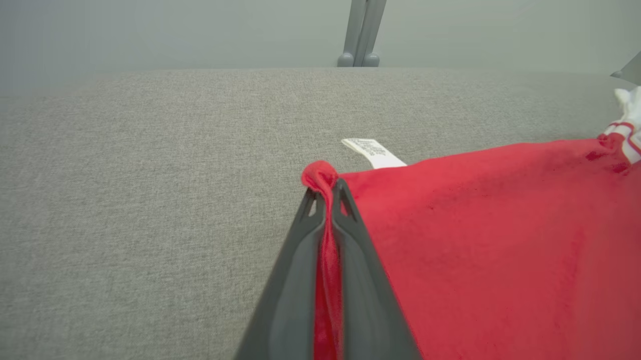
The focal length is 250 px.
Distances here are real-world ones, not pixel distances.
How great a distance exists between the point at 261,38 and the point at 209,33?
0.105 meters

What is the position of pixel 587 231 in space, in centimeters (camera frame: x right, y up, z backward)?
(20.4, -4.6, -17.5)

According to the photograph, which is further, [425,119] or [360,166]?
[425,119]

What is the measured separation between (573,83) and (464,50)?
0.327m

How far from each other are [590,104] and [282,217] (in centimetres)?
43.9

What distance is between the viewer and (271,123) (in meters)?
0.219

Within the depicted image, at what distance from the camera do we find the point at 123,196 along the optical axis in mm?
164

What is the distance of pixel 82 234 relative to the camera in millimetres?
146

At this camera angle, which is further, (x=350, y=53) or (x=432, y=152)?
(x=350, y=53)

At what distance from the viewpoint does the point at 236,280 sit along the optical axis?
139 mm

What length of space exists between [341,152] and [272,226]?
0.278 ft

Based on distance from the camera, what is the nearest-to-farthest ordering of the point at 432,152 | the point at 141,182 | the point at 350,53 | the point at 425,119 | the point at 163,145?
the point at 141,182 → the point at 163,145 → the point at 432,152 → the point at 425,119 → the point at 350,53

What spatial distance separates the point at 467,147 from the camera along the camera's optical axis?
0.221 meters

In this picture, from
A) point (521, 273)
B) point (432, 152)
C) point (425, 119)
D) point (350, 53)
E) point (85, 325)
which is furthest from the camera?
point (350, 53)

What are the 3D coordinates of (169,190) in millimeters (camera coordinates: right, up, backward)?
(-106, -14, -169)

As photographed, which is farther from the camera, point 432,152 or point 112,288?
point 432,152

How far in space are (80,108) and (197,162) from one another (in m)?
0.142

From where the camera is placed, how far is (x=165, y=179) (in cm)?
17.4

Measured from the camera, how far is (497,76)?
0.337 metres

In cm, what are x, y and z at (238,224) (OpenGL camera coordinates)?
(-5.3, -3.5, -15.8)

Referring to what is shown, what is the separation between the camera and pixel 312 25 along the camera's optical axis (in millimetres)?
524

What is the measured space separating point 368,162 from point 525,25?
726mm

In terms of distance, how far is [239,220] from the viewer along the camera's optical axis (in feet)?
0.524
